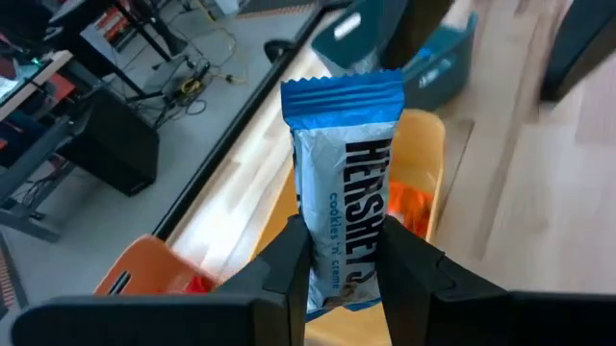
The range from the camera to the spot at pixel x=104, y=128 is 2.05m.
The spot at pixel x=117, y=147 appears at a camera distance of 2.08m.
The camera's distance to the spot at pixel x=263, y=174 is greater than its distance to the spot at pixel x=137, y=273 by 0.08m.
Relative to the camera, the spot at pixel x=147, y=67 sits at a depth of 3.56m.
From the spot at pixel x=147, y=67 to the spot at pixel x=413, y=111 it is 4.01m.
